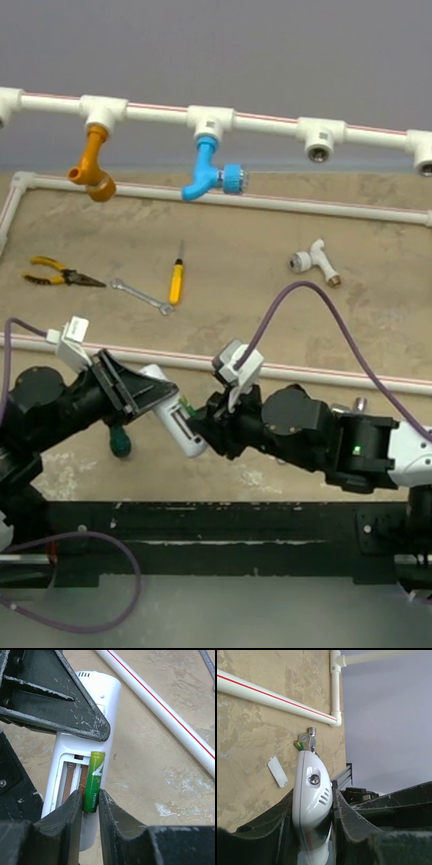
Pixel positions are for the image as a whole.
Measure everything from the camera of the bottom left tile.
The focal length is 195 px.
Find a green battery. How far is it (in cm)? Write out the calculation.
Pixel: (94, 780)
Opposite edges: (89, 812), (98, 751)
Apparent span = sqrt((98 - 89)**2 + (812 - 751)**2) = 62 px
Actual span ~ 4.4 cm
Depth = focal length * actual span / apparent span = 195 * 4.4 / 62 = 13.8 cm
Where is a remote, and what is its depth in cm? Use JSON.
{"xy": [109, 699], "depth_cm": 14.7}
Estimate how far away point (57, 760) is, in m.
0.147
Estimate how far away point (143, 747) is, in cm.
31.8
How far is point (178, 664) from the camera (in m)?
0.366
